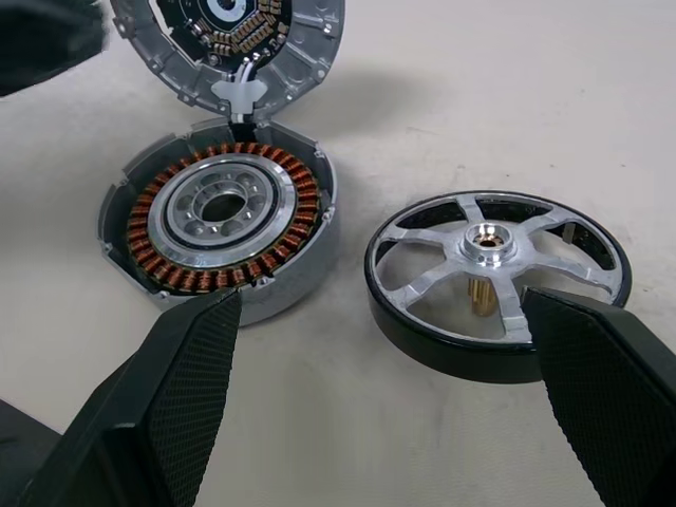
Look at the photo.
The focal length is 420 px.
The image puts the spot at (281, 263) at a depth of 0.153 m.
The distance from the camera to the spot at (397, 399) comes out to 0.140 m.
The spot at (579, 102) has a depth from the camera of 0.209 m.
From the viewpoint of this photo, the spot at (225, 290) is 0.095 m away.
The estimated depth of the spot at (310, 204) from the camera is 0.164 m.
The camera sees the spot at (378, 324) at a depth of 0.141 m.
